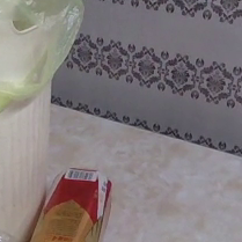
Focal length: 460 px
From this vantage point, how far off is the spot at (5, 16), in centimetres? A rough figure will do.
It's about 34 cm away.
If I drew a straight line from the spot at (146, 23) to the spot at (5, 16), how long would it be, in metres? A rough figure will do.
0.43 m or so.
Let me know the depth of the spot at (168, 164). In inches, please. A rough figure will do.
Approximately 25 in.
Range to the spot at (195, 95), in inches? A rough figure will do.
Looks like 30 in.
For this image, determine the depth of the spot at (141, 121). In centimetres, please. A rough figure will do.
That's 82 cm.
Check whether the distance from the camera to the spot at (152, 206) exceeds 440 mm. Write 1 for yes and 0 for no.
1
